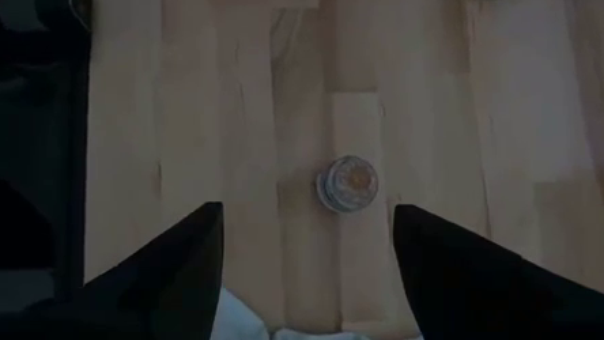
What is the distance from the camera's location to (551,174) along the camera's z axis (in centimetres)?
41.5

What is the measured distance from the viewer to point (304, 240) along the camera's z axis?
0.36 m

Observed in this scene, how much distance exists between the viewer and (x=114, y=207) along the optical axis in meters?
0.33

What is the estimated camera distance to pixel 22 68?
0.33m

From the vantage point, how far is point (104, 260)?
1.073 ft

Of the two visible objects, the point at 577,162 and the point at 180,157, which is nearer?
the point at 180,157

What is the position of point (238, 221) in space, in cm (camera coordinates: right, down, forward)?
(-5.1, 4.0, 35.2)

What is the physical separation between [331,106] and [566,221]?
0.24 meters

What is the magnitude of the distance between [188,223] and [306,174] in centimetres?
27.8

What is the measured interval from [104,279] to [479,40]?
427mm

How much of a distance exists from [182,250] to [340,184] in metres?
0.24

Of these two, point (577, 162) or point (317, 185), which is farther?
point (577, 162)

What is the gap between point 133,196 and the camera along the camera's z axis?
0.34 meters

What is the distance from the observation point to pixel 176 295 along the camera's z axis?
0.227ft

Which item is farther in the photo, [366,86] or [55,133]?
[366,86]

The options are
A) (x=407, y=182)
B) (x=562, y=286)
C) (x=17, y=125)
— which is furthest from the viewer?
(x=407, y=182)

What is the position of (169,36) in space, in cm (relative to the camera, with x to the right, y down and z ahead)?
(-11.2, -11.3, 35.9)

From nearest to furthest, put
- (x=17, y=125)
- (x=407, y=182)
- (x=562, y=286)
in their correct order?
(x=562, y=286), (x=17, y=125), (x=407, y=182)

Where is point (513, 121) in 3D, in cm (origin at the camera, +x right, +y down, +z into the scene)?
(19.3, -4.5, 41.5)

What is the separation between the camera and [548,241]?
0.41 m

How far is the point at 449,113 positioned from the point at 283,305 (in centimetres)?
22.1

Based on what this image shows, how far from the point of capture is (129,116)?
34.4cm

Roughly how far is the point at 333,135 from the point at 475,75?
14.9 centimetres
